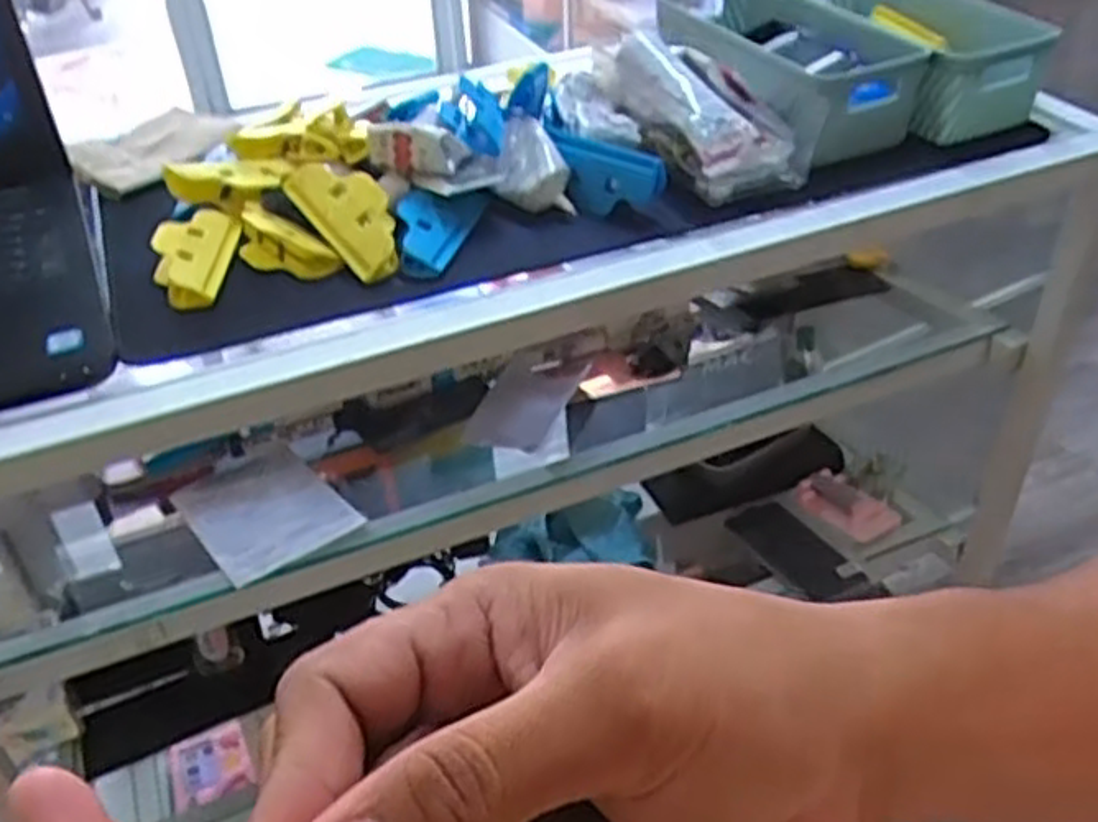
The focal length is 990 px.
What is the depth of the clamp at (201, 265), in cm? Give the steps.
Opposite edges: (199, 208), (198, 309)
Physical size ≈ 6.4 cm
Size in pixels = √((199 - 198)² + (309 - 208)²) = 101 px
Distance from the camera = focal length × physical size / size in pixels = 990 × 6.4 / 101 = 62.7 cm
